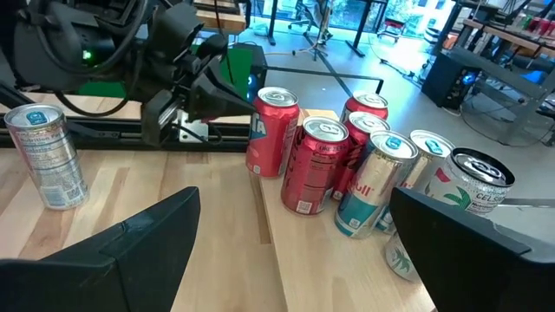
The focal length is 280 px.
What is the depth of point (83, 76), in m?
0.265
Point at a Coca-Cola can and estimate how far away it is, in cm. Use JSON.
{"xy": [318, 150], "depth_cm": 31.1}
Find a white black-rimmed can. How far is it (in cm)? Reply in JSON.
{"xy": [471, 183], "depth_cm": 23.6}
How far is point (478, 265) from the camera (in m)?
0.067
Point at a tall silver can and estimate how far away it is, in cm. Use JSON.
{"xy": [35, 120], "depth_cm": 30.7}
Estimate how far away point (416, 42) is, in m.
4.920
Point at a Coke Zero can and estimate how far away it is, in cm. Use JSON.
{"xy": [362, 122], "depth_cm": 35.1}
